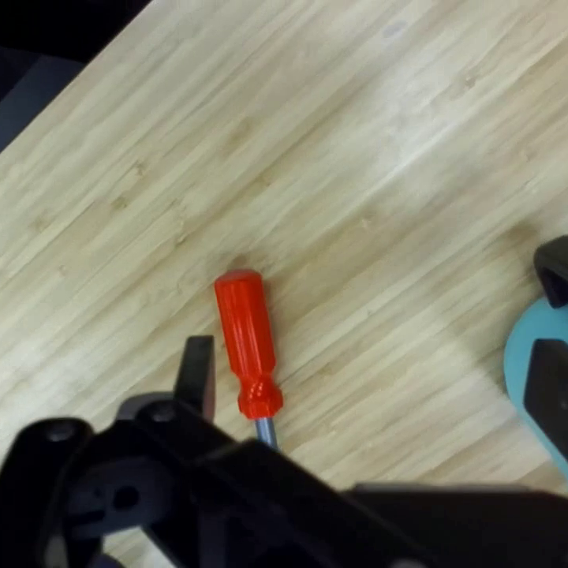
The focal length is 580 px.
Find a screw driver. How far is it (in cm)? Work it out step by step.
Position in the image: (254, 360)
Edges: (230, 363), (275, 355)
Span in the image = √((275 − 230)² + (363 − 355)²) = 46 px
Real span ≈ 2.6 cm
Depth = focal length × real span ÷ span in the image = 580 × 2.6 ÷ 46 = 32.8 cm
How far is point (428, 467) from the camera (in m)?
0.366
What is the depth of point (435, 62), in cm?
29.4
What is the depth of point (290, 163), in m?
0.311
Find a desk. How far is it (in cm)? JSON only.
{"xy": [433, 196], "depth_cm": 31.4}
